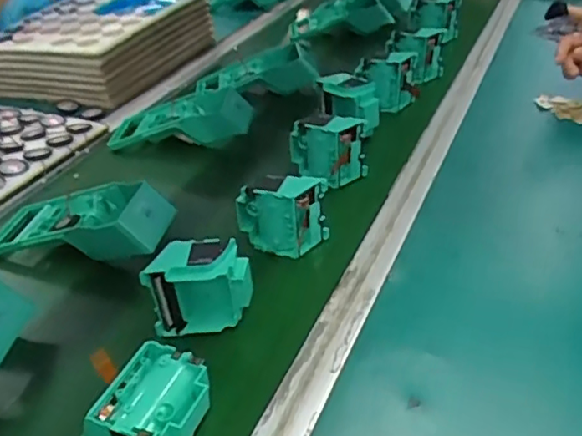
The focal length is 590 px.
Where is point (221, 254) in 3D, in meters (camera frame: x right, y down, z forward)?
(-0.056, 0.029, 0.471)

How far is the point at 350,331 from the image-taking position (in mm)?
485

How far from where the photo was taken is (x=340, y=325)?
0.490 meters

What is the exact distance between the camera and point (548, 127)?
2.525 ft

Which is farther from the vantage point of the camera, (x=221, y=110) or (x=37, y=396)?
(x=221, y=110)

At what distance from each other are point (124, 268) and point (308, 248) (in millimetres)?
186

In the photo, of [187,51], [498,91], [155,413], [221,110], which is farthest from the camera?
[187,51]

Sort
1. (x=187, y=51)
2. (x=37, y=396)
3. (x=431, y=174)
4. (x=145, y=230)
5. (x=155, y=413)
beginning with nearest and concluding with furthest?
(x=155, y=413) < (x=37, y=396) < (x=145, y=230) < (x=431, y=174) < (x=187, y=51)

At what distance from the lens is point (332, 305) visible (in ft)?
1.677

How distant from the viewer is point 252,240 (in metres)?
0.589

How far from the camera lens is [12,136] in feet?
2.606

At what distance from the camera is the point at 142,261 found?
1.873 feet

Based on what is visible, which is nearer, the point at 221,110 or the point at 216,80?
the point at 221,110

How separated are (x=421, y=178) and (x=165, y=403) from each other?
38.2 cm

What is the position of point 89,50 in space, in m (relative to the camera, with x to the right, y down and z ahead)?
(-0.301, -0.251, 0.879)

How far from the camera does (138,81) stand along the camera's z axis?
43.45 inches

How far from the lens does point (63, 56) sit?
0.837 meters

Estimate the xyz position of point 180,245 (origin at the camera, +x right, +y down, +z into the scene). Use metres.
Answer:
(-0.091, 0.023, 0.484)

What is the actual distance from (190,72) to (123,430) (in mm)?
777

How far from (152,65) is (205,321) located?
2.295ft

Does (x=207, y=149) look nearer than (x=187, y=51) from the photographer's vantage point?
Yes

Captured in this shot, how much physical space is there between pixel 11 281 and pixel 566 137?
2.236 feet

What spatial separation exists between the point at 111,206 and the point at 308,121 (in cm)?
23.1
